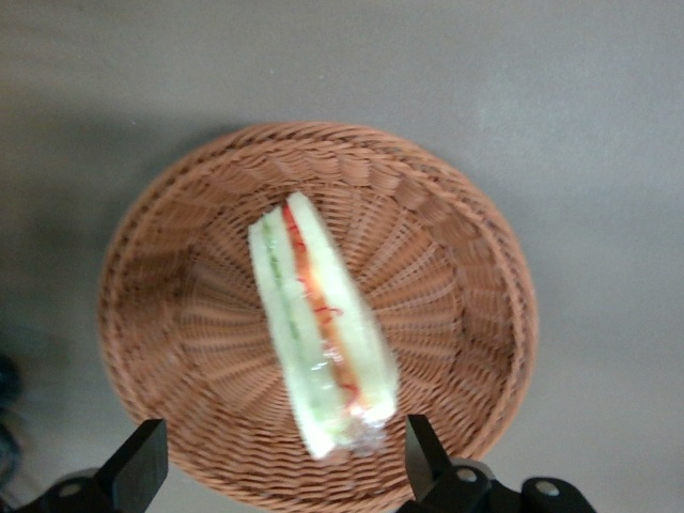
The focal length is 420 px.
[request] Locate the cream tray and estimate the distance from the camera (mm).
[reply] The camera can't see the cream tray from here.
